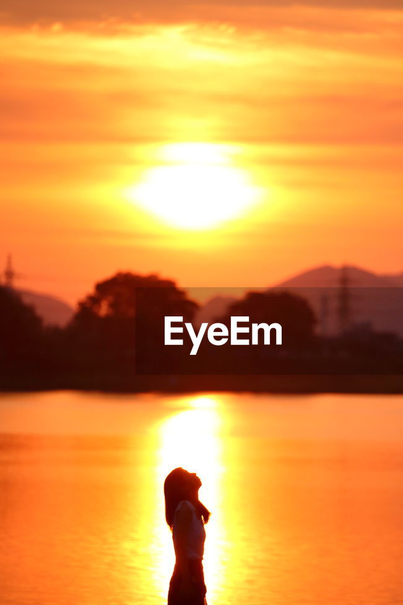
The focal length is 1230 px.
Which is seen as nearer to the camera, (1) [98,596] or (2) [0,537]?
(1) [98,596]

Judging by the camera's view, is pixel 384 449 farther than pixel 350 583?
Yes

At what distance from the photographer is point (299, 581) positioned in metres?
23.6

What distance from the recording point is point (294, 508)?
3637 centimetres

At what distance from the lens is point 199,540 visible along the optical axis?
10971mm

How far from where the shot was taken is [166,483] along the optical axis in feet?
35.8

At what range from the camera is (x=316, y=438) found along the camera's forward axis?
68.5 metres

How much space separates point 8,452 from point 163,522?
77.6 ft

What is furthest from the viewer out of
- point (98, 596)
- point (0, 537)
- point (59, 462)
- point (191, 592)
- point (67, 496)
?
point (59, 462)

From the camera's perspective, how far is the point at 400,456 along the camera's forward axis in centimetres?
5676

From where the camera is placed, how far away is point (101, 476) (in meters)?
45.5

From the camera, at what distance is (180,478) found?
10.9m

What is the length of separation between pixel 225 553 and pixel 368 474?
21.7 meters

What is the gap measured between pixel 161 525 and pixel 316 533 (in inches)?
158

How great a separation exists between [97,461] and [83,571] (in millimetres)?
27861

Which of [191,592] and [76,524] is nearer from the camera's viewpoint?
[191,592]

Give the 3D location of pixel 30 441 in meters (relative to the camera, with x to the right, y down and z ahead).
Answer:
(-8.59, 7.00, 61.95)

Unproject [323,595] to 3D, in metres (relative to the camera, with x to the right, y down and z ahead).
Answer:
(2.20, 5.29, 22.14)

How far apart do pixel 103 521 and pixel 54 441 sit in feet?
100

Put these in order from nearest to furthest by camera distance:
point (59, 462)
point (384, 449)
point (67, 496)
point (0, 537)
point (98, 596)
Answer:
point (98, 596), point (0, 537), point (67, 496), point (59, 462), point (384, 449)

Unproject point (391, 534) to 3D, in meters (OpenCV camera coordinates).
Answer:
(4.78, 5.82, 30.86)

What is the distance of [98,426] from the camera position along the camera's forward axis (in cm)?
7542

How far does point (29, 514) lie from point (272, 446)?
30.3m
